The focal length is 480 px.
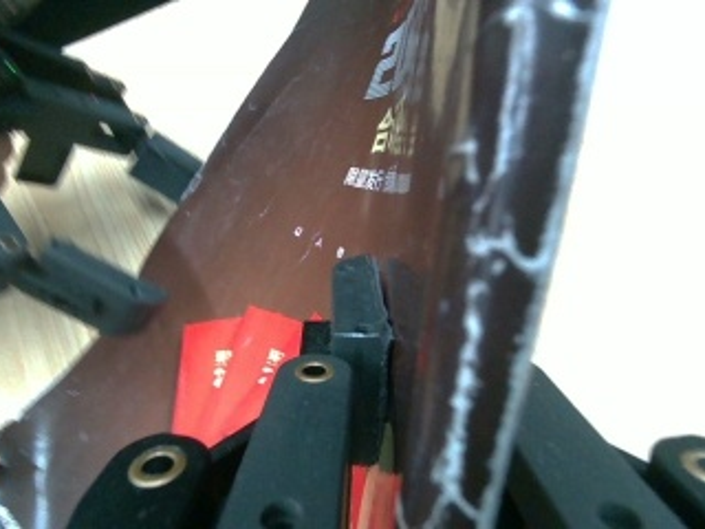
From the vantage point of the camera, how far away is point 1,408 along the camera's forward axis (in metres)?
0.19

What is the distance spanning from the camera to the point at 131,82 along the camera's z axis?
0.31 meters

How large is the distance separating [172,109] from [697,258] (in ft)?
0.92

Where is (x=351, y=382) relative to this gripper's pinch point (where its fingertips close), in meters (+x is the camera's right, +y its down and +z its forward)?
(-0.007, 0.011, -0.043)

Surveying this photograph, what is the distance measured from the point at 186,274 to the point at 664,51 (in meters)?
0.28

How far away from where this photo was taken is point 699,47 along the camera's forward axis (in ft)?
0.88

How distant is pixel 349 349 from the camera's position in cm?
8.0

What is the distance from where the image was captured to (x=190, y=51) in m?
0.32

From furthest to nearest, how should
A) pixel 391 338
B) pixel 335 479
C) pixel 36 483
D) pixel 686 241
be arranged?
pixel 686 241, pixel 36 483, pixel 391 338, pixel 335 479

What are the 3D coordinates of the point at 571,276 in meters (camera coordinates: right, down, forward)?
(0.089, 0.005, 0.197)

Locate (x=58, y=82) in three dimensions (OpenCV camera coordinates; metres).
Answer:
(-0.120, -0.074, 0.191)

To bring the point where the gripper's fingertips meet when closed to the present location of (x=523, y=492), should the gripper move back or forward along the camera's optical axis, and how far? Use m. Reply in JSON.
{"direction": "back", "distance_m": 0.058}

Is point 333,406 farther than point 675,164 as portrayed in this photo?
No

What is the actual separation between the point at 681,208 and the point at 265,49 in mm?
252

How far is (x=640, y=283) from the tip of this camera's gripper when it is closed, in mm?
134

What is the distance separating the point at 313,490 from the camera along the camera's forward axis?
5.0 centimetres

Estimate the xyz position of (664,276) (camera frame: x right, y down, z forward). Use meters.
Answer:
(0.124, 0.005, 0.192)

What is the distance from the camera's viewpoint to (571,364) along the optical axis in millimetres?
177

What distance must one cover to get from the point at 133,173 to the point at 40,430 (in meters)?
0.11

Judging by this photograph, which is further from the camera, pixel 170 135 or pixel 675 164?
pixel 170 135

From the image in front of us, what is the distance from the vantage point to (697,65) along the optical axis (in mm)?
259

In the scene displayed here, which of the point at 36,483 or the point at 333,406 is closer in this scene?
the point at 333,406

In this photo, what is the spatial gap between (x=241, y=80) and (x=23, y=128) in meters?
0.14

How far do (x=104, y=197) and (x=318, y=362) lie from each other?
225mm

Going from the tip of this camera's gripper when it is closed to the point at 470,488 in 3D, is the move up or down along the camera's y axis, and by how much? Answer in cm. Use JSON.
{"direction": "down", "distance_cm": 1.7}

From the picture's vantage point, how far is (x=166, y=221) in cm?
24.0

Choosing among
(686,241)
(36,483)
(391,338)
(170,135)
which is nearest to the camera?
(391,338)
